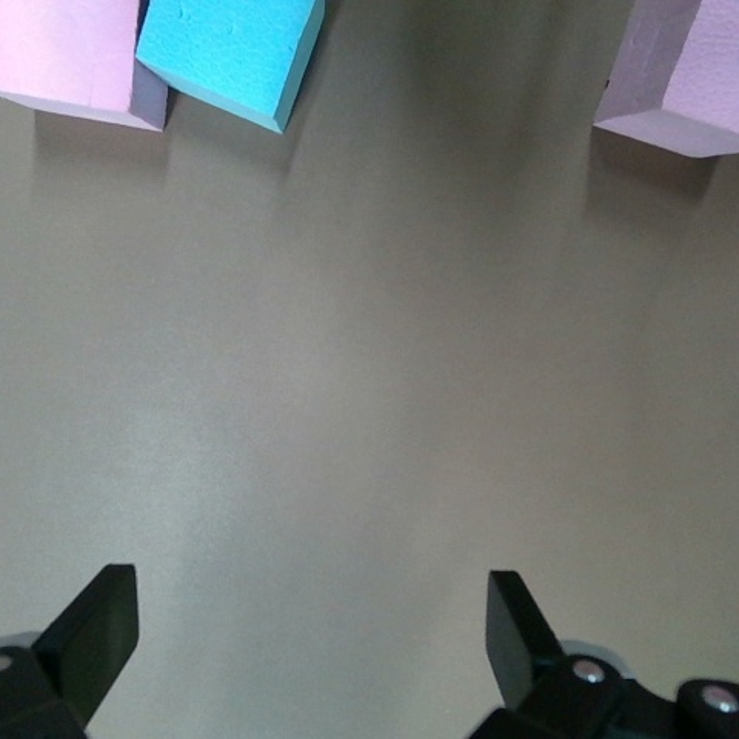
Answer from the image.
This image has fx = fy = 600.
If this photo were rotated 90 degrees counterclockwise, would the sky blue block located at (234, 54) be above or below the pink block located at (46, 54)?
above
If the sky blue block located at (234, 54) is nudged a bit to the left in the camera view, does the horizontal gap between it and the pink block located at (46, 54) shrink?
yes
